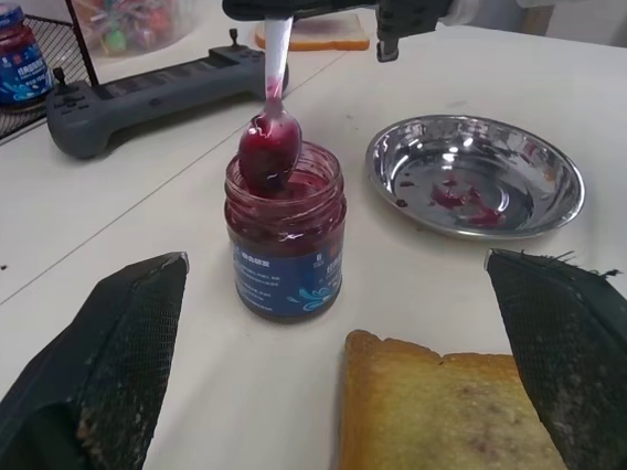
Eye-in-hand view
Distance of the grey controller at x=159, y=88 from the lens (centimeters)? 36.2 cm.
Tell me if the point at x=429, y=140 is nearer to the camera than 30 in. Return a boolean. True
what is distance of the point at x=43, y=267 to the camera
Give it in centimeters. 25.9 cm.
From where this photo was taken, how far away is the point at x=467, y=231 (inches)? 10.2 in.
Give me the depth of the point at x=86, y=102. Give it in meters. 0.346 m.
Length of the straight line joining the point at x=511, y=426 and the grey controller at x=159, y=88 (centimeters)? 34.4 cm.
